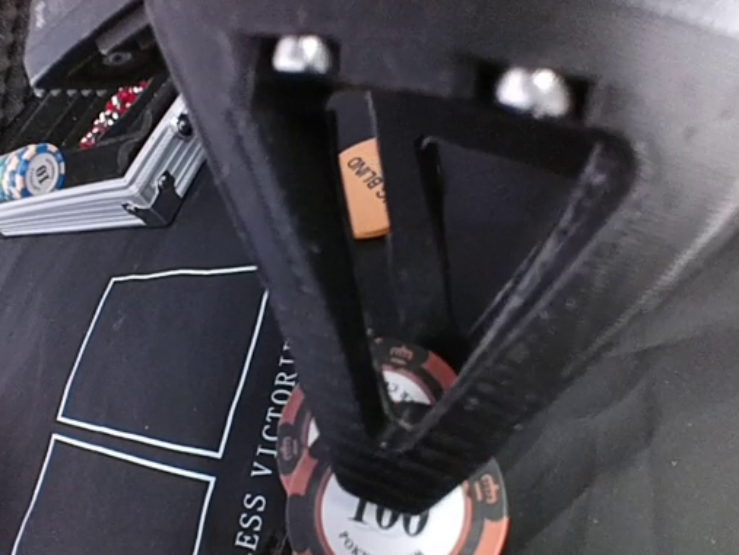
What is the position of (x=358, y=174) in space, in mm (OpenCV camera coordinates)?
(-4, -38, 183)

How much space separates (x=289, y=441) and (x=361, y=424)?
3.5 cm

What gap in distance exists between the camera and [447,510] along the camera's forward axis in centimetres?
7.3

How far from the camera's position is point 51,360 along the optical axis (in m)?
0.20

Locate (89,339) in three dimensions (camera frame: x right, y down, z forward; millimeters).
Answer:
(-124, 26, 196)

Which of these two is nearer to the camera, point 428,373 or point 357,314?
point 357,314

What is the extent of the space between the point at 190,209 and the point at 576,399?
0.18m

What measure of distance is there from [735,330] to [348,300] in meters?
0.11

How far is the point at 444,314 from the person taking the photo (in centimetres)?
10.6

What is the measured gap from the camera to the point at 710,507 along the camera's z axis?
89mm

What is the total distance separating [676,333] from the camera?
0.377 ft

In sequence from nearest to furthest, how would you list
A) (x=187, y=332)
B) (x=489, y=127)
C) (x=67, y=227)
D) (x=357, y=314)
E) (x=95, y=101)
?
(x=357, y=314) < (x=489, y=127) < (x=187, y=332) < (x=67, y=227) < (x=95, y=101)

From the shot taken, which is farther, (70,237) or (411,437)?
(70,237)

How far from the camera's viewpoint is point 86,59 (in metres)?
0.09

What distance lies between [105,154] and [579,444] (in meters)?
0.28

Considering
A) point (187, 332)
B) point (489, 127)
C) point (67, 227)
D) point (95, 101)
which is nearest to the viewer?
point (489, 127)

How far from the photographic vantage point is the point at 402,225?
0.10 metres

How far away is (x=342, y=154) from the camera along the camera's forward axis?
0.19m

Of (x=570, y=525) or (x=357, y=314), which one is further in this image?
(x=570, y=525)

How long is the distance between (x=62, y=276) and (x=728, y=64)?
10.98 inches

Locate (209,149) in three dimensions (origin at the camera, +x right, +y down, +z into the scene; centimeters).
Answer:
(-1.7, -1.4, 5.1)

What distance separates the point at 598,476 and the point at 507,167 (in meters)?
0.11

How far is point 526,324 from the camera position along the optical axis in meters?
0.05
